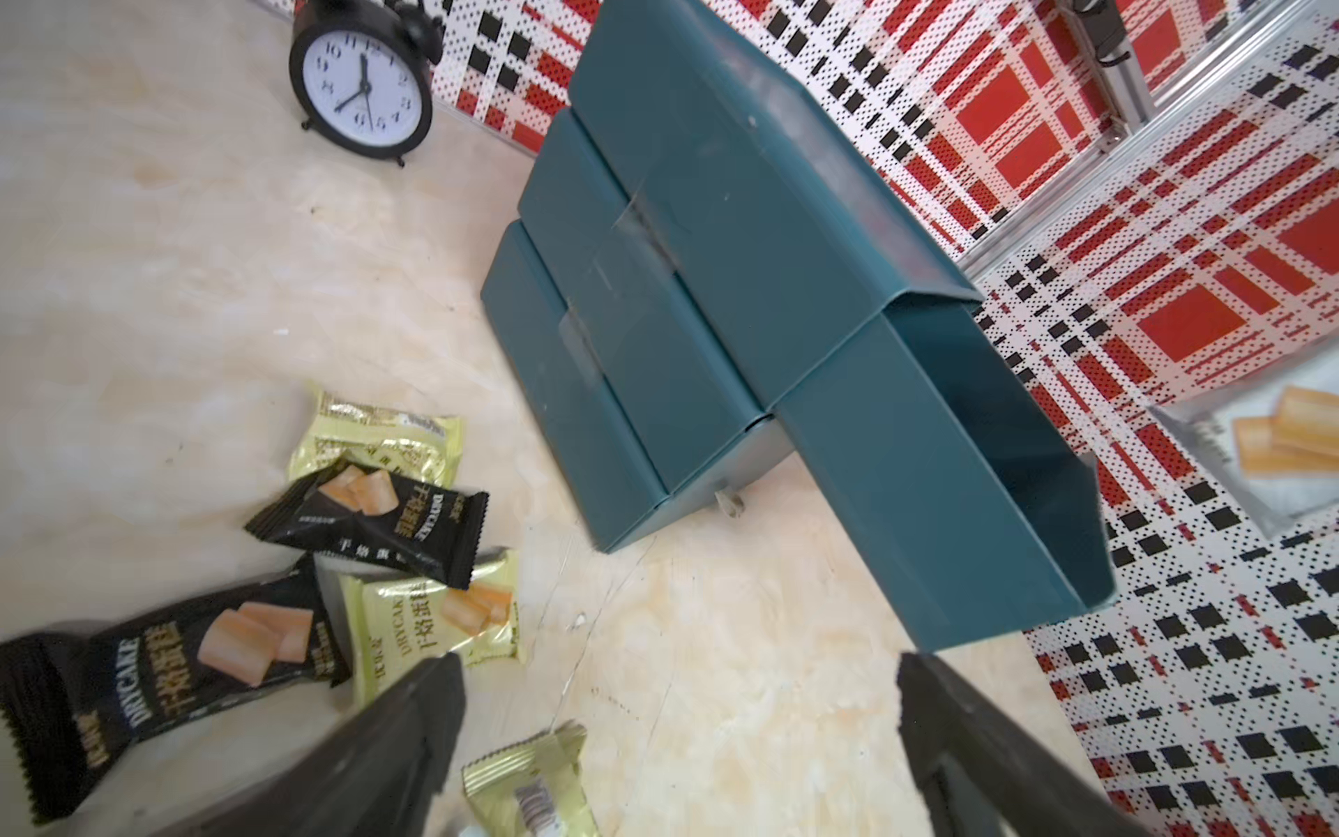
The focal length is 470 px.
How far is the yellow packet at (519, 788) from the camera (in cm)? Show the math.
True size ≈ 4.9 cm
Edges: (465, 796), (580, 780)
Size in the image = √((580 - 465)² + (796 - 780)²) = 116 px
Distance from the camera = focal length × true size / size in the image = 470 × 4.9 / 116 = 19.9 cm
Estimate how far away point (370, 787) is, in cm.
7.4
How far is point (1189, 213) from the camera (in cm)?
61.5
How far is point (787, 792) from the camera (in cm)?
28.7
